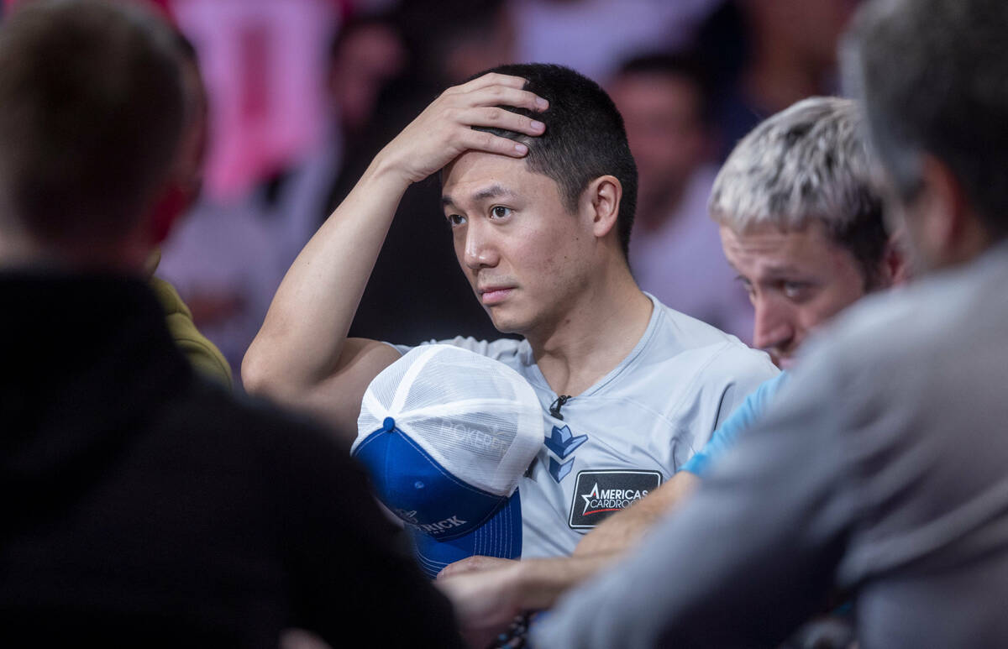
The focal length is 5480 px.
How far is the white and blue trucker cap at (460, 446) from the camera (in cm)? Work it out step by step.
Edges: (435, 344), (435, 576)
True span ≈ 21.1 cm
Apparent span = 576 − 344 = 232 px
Distance = focal length × true span ÷ apparent span = 5480 × 21.1 ÷ 232 = 498.4 cm
